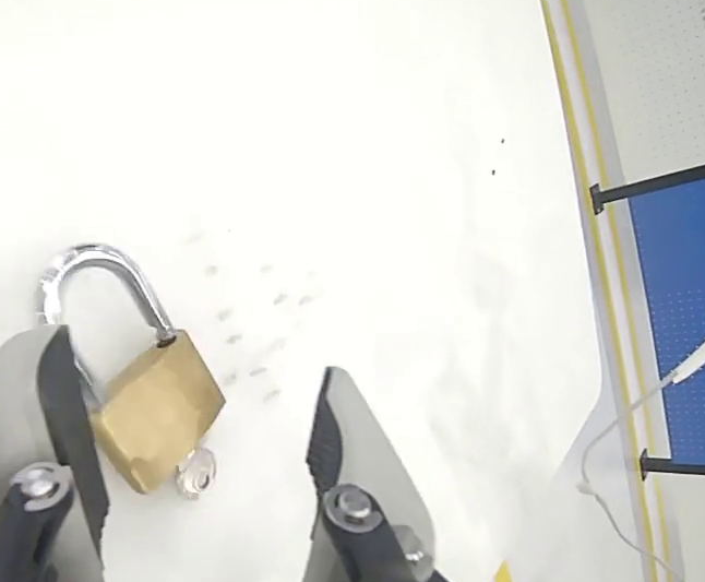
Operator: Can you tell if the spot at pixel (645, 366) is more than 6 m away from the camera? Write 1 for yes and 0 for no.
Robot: 0
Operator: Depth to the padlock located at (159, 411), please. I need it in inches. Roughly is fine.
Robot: 6 in.
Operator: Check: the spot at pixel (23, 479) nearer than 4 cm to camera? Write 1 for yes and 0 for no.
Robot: 0
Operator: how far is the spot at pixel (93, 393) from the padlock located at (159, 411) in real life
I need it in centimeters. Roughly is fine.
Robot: 2 cm.
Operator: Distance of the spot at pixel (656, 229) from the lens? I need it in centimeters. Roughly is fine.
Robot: 292 cm.
